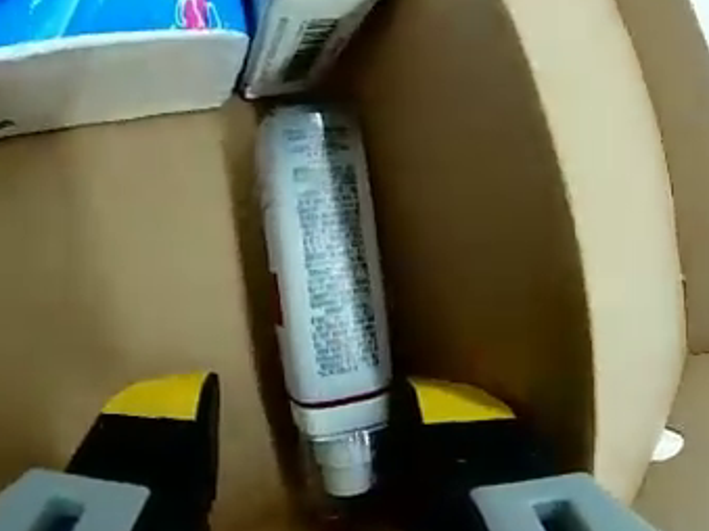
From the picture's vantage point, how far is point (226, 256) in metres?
0.133

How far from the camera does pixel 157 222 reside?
0.411 feet

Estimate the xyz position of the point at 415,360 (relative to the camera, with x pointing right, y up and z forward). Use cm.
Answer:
(1.7, -2.7, 12.3)

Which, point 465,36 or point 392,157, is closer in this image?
point 465,36

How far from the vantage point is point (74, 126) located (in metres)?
0.114

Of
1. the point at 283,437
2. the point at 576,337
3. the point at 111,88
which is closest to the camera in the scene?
the point at 576,337

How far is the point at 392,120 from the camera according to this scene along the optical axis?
107 mm

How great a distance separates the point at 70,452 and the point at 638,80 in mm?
257

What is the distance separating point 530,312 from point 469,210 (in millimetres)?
25

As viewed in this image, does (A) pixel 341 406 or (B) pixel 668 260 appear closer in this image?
(A) pixel 341 406

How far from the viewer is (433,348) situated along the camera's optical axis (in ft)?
0.374

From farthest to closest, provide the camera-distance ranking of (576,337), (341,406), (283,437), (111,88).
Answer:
(283,437)
(341,406)
(111,88)
(576,337)

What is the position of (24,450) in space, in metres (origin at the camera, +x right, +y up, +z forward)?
(-0.103, -0.068, 0.106)

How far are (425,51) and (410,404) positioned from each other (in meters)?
0.080

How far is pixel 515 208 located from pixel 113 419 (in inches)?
3.61

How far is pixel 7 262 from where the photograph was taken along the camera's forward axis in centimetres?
10.6

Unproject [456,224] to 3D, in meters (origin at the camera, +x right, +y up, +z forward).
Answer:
(0.023, 0.009, 0.097)

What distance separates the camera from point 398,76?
100 mm

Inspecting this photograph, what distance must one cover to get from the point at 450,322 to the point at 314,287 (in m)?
0.035

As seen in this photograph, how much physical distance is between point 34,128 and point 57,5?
57mm

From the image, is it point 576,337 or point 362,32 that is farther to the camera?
point 362,32

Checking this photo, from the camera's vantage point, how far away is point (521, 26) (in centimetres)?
6.8

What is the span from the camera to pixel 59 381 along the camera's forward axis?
11.2 centimetres
